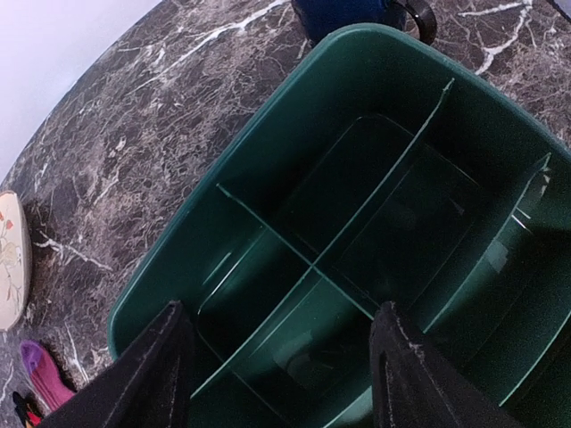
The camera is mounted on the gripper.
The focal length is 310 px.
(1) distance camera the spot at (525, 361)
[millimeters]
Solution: Its depth is about 103 mm.
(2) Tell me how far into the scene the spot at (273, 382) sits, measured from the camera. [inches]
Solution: 7.8 in.
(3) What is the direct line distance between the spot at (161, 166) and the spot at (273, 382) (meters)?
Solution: About 0.204 m, straight-line.
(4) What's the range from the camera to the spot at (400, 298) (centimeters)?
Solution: Depth: 18.4 cm.
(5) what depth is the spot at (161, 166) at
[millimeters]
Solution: It's roughly 260 mm from the lens.
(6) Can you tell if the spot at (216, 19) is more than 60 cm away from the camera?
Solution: No.
